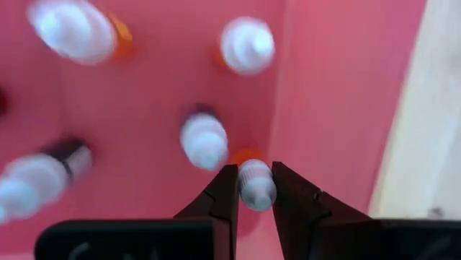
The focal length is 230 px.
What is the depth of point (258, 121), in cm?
13.2
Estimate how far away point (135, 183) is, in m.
0.128
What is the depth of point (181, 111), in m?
0.122
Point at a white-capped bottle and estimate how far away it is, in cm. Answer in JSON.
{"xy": [256, 185], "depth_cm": 8.8}
